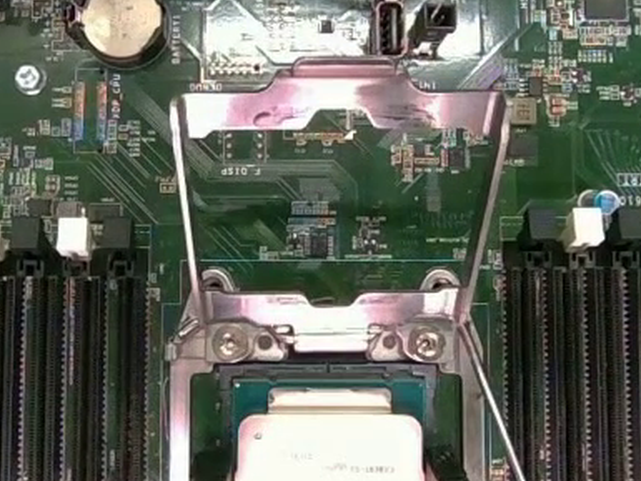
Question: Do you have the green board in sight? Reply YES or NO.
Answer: YES.

